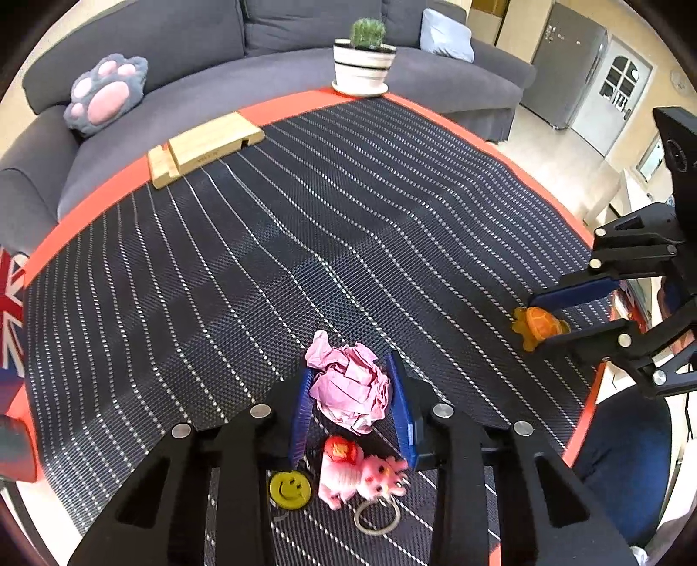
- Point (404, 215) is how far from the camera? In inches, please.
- Looks like 7.9 inches.
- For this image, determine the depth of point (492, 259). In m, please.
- Roughly 0.194 meters from the viewpoint.
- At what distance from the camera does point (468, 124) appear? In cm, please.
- I'd say 96.0 centimeters.
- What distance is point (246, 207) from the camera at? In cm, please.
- Approximately 19.4 centimeters.
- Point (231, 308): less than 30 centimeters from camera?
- Yes.
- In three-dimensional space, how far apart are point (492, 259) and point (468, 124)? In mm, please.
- About 1152 millimeters apart.
